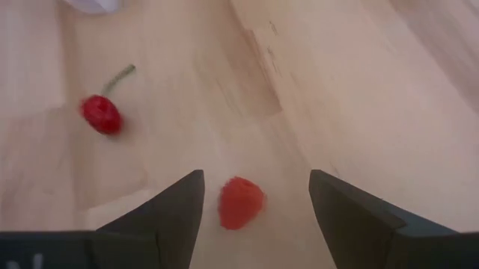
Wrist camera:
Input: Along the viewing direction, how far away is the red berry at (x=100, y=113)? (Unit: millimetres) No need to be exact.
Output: 143
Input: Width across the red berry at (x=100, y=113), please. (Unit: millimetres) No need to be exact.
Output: 18
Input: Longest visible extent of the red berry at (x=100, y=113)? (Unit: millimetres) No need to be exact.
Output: 27
